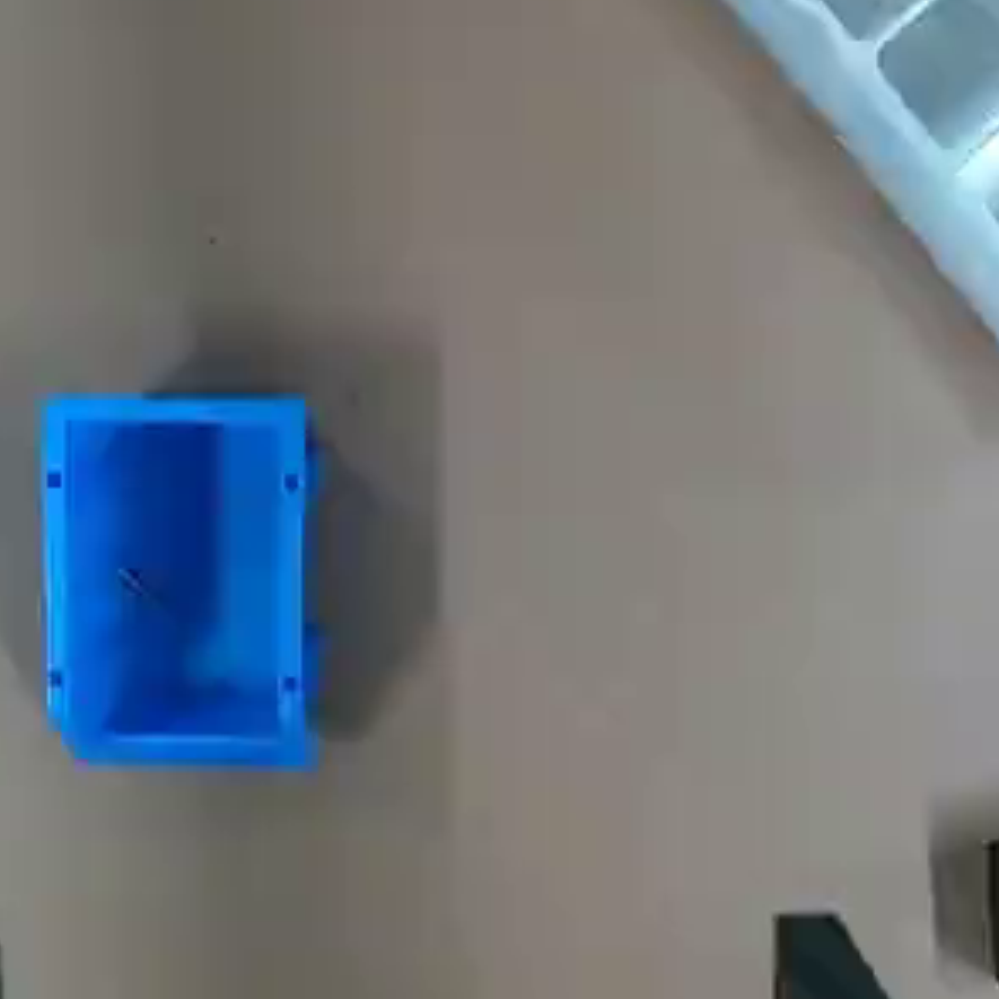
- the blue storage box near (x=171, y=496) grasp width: 11 centimeters
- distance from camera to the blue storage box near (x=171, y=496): 64 centimeters
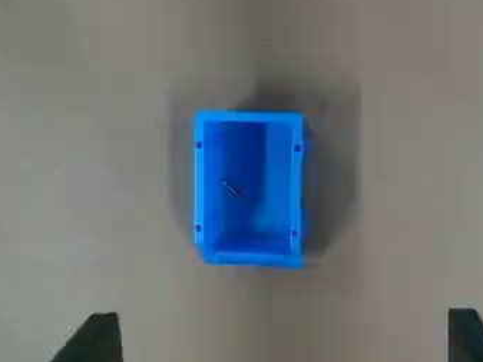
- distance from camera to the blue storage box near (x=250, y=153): 65 centimeters
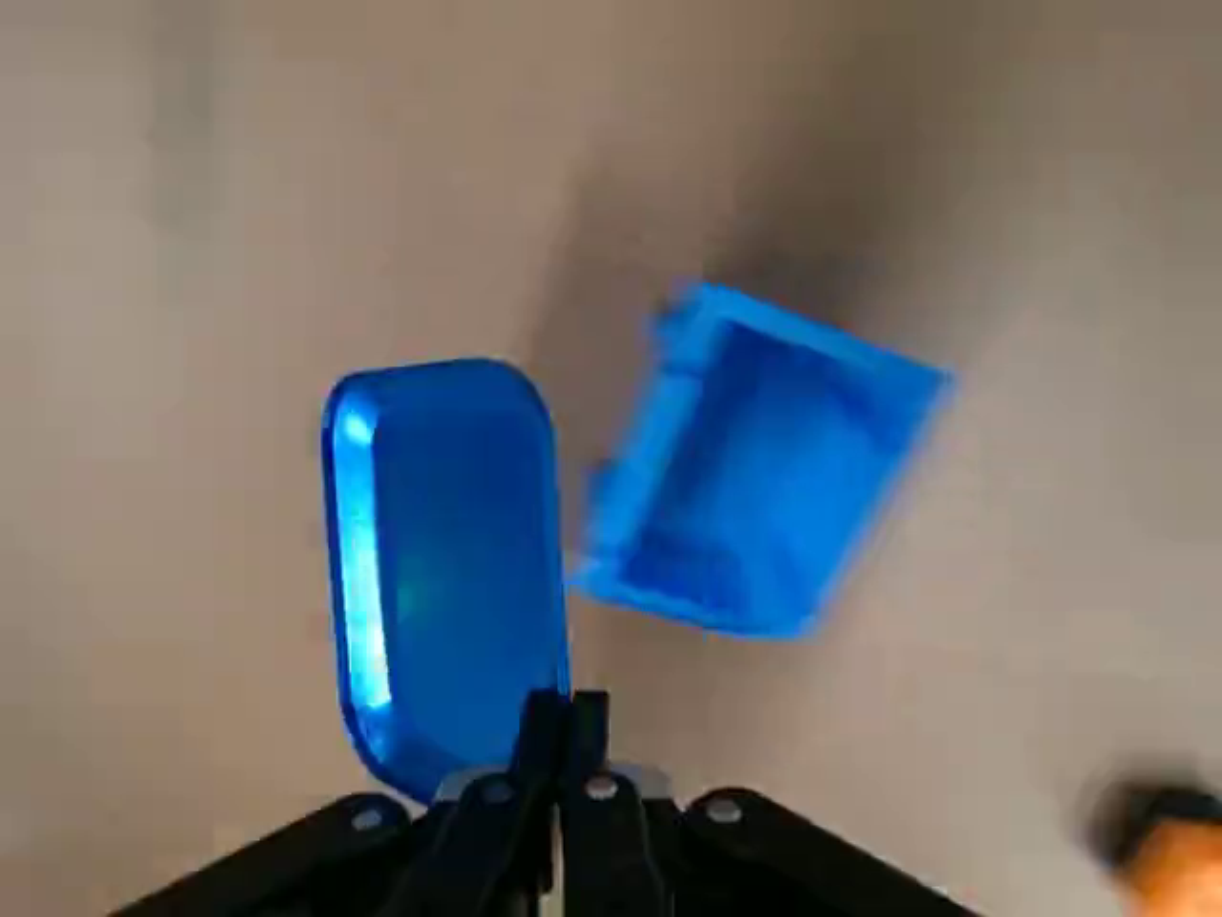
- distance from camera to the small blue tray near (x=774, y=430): 39 centimeters
